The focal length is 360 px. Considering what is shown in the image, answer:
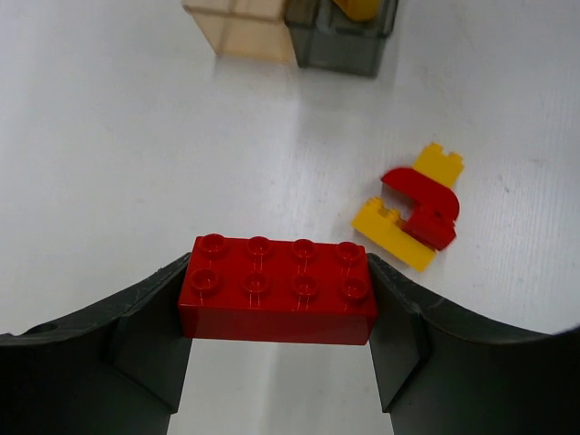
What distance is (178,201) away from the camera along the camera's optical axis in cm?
31.9

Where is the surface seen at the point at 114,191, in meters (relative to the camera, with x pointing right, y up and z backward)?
(-0.160, 0.023, -0.327)

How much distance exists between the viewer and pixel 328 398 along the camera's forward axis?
0.919 feet

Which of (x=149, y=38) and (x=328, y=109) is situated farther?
(x=149, y=38)

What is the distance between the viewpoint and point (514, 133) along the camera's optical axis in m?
0.29

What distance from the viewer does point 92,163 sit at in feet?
1.10

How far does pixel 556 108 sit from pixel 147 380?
35.2cm

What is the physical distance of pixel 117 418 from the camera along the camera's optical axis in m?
0.08

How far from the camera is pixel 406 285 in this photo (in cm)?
10.5

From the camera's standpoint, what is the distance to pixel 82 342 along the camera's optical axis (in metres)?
0.07

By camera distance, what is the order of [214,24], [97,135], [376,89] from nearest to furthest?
1. [214,24]
2. [376,89]
3. [97,135]

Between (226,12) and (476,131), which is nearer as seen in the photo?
(226,12)

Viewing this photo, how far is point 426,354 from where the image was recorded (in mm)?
80

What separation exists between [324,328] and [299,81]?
0.855 feet

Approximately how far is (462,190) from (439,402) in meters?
0.25

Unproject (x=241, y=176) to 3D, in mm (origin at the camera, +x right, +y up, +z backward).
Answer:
(-42, 36, -316)

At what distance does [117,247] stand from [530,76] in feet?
1.27

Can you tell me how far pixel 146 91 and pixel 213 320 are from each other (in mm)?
294

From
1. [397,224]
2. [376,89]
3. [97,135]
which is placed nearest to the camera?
[397,224]

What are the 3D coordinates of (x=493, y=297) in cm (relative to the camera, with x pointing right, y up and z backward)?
(16.0, -6.3, -27.7)

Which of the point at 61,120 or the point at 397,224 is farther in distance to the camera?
the point at 61,120

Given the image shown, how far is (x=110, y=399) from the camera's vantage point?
79mm

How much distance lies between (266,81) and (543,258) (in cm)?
27.6
